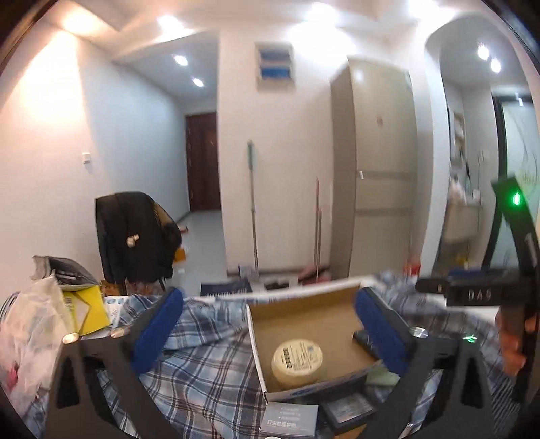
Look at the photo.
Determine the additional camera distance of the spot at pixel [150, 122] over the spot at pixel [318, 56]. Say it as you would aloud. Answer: One hundred nine centimetres
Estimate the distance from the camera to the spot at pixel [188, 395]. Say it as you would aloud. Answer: Nineteen centimetres
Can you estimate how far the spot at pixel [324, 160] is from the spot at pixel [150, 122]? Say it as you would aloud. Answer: Two hundred fifty-seven centimetres
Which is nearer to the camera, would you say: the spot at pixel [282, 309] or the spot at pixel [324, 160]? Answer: The spot at pixel [282, 309]
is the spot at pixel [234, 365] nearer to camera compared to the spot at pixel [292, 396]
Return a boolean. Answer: False
